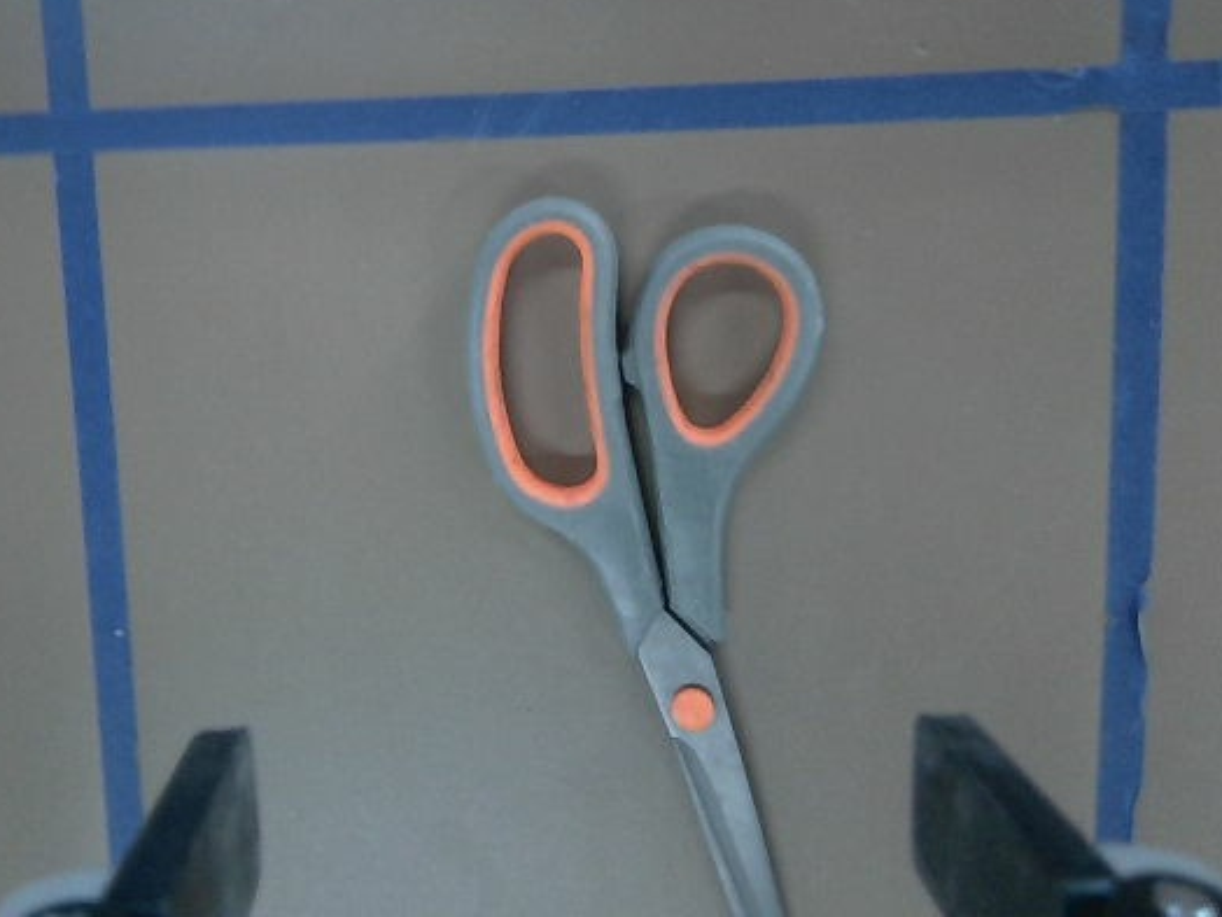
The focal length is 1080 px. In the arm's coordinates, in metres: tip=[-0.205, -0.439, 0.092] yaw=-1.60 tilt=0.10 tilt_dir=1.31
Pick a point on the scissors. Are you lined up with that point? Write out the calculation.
Scissors: pixel (670, 614)
Spot straight below the gripper: (591, 572)
Error right in the picture ≈ 0.018 m
Error up in the picture ≈ -0.010 m
Picture right, in the arm's axes = (cos(yaw), sin(yaw)) = (cos(-1.60), sin(-1.60)) = (-0.029, -1.000)
Picture up, in the arm's axes = (-sin(yaw), cos(yaw)) = (1.000, -0.029)
Move = error right × picture right + error up × picture up = 0.018 × (-0.029, -1.000) + (-0.010) × (1.000, -0.029) = (-0.011, -0.018) m
New position = tip + move = (-0.205, -0.439) + (-0.011, -0.018) = (-0.216, -0.457) m
Length of the move = √((-0.011)² + (-0.018)²) = 0.021 m
Lined up (within 0.02 m)? 0.021 ≥ 0.02, so no
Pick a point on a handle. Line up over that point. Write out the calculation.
Handle: pixel (598, 514)
Spot straight below the gripper: (591, 572)
Error right in the picture ≈ 0.002 m
Error up in the picture ≈ 0.014 m
Picture right, in the arm's axes = (cos(yaw), sin(yaw)) = (cos(-1.60), sin(-1.60)) = (-0.029, -1.000)
Picture up, in the arm's axes = (-sin(yaw), cos(yaw)) = (1.000, -0.029)
Move = error right × picture right + error up × picture up = 0.002 × (-0.029, -1.000) + 0.014 × (1.000, -0.029) = (0.014, -0.002) m
New position = tip + move = (-0.205, -0.439) + (0.014, -0.002) = (-0.191, -0.441) m
Length of the move = √(0.014² + (-0.002)²) = 0.014 m
Lined up before the move (within 0.02 m)? 0.014 < 0.02, so yes
